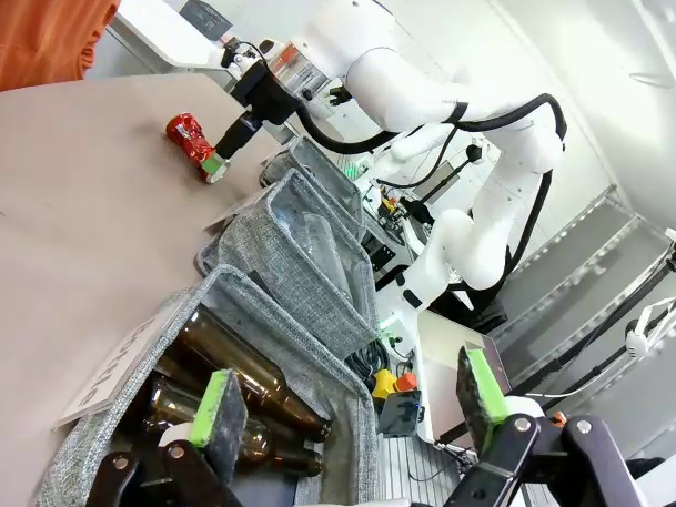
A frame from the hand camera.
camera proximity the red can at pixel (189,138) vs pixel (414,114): Pixel (414,114).
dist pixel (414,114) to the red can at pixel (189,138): 35 cm.
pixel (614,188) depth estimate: 326 cm.
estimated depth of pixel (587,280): 312 cm.
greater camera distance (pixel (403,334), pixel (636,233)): Pixel (636,233).
